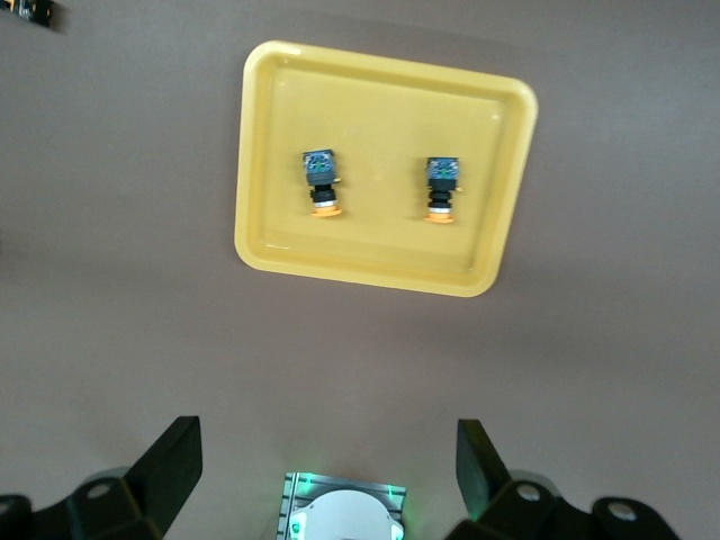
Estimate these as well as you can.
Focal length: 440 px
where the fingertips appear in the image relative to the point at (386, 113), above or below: below
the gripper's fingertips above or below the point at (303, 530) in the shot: above
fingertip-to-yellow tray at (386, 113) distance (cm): 44
